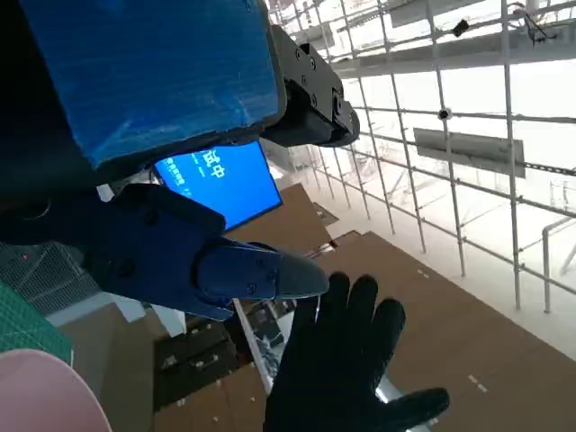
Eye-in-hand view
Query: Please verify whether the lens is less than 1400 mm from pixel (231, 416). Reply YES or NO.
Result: NO
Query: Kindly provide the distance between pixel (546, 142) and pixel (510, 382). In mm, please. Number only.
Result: 1772
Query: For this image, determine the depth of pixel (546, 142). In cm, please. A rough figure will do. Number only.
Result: 266
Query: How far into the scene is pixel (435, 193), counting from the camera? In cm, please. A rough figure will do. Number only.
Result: 403
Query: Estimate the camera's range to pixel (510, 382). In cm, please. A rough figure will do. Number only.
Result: 228
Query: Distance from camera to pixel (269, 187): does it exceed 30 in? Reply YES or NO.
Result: YES
